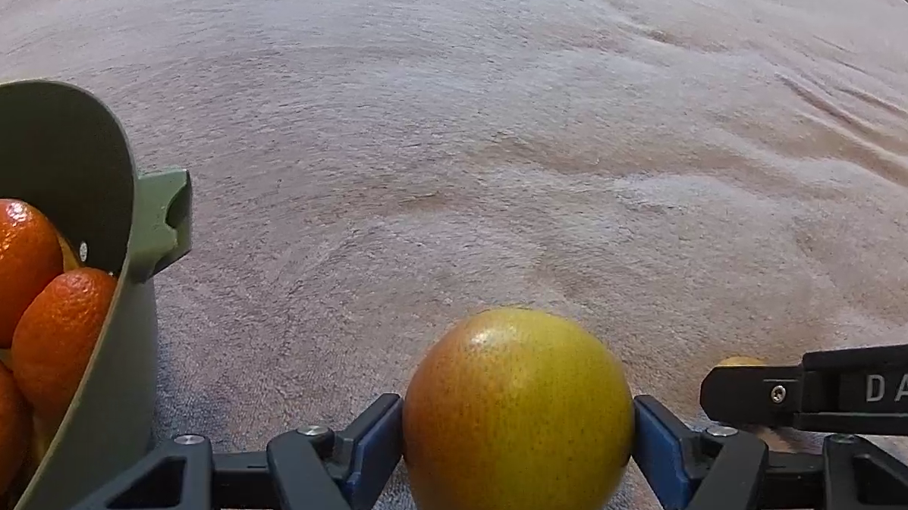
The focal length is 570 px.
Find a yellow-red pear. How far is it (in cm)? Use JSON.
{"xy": [518, 433], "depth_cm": 11.7}
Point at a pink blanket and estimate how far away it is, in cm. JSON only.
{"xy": [519, 68], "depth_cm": 31.4}
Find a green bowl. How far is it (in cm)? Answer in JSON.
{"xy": [131, 295], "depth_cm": 11.2}
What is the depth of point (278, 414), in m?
0.171
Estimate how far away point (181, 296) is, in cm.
19.1
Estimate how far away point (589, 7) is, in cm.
38.3
